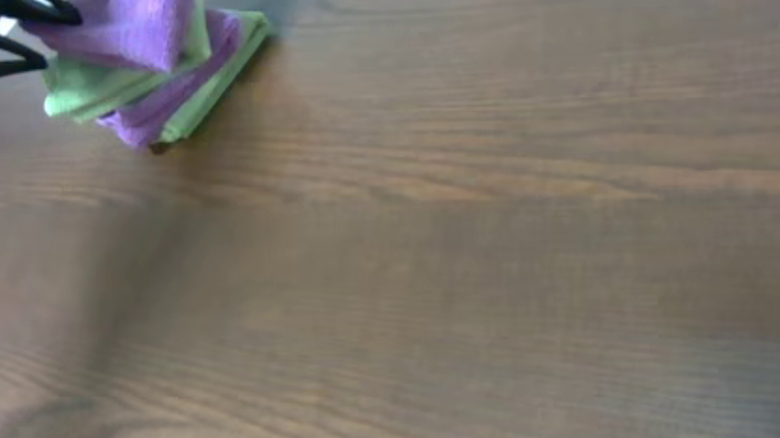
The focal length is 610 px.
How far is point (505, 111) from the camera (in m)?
0.434
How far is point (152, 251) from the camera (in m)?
0.505
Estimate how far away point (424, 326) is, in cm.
37.3
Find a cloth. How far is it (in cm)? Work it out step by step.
Position in the image: (137, 8)
Edges: (23, 25), (186, 25)
Apparent size = 186 − 23 = 163 px
Actual size ≈ 12.6 cm
Depth = focal length × actual size / apparent size = 610 × 12.6 / 163 = 47.2 cm
